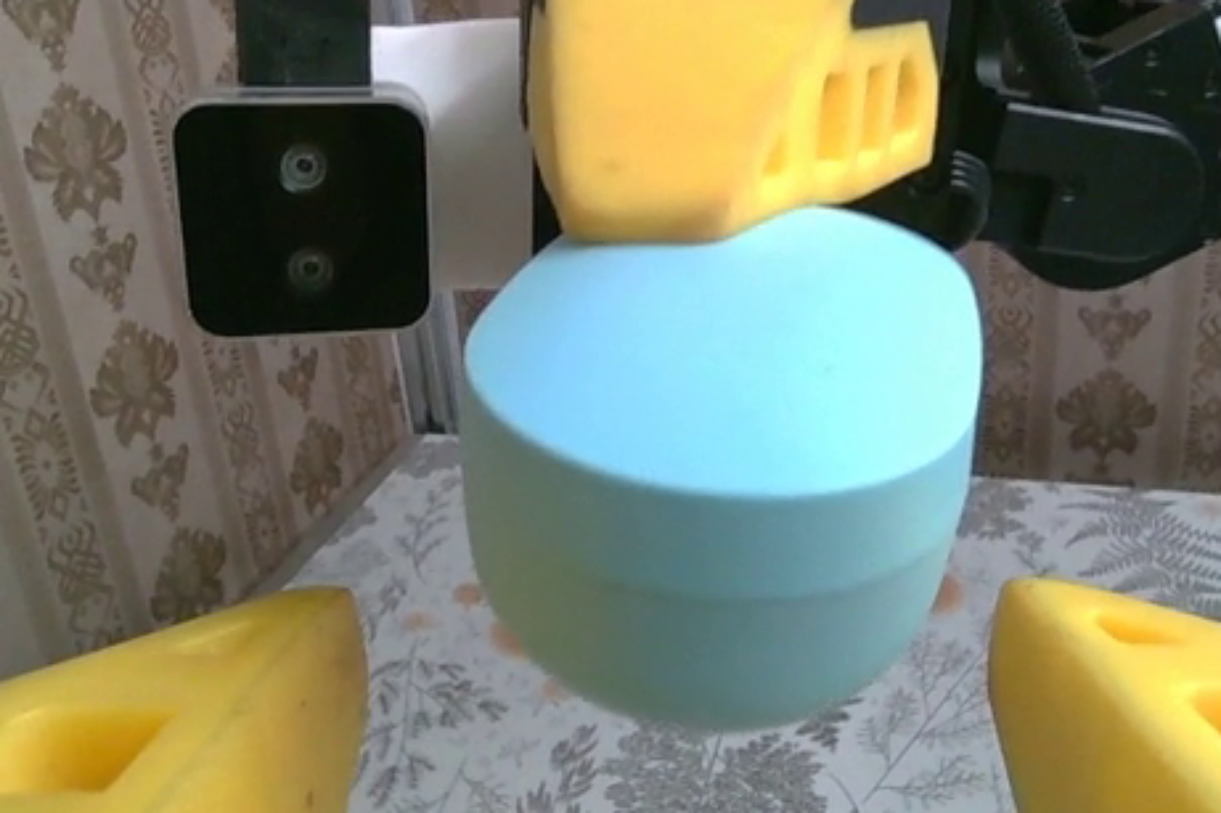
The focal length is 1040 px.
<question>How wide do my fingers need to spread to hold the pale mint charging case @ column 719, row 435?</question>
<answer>3.6 centimetres.</answer>
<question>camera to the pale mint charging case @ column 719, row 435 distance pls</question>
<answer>6.7 centimetres.</answer>
